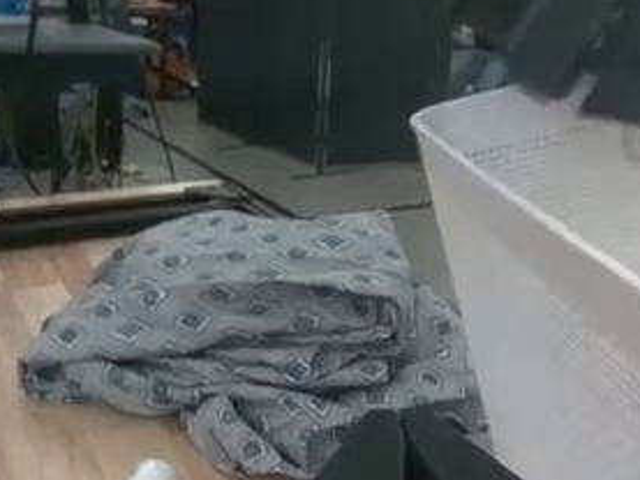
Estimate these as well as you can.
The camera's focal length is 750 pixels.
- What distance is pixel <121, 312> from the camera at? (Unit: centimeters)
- 48.1 cm
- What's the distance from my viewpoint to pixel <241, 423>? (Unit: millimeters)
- 429 mm
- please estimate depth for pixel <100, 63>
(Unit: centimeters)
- 132.1 cm
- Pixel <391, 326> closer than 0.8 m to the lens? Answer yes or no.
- yes
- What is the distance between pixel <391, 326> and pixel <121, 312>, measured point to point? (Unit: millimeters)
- 173 mm
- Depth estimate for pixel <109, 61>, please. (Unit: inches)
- 52.3 in
